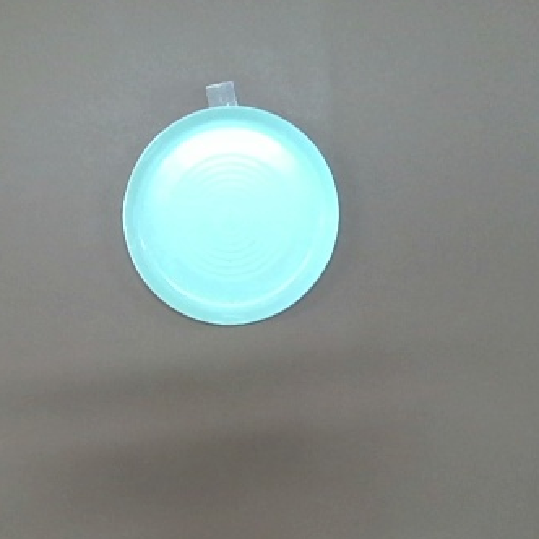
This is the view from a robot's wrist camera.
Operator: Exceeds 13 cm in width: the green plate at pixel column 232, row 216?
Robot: yes
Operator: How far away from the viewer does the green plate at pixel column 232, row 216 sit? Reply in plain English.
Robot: 54.9 cm from the camera.
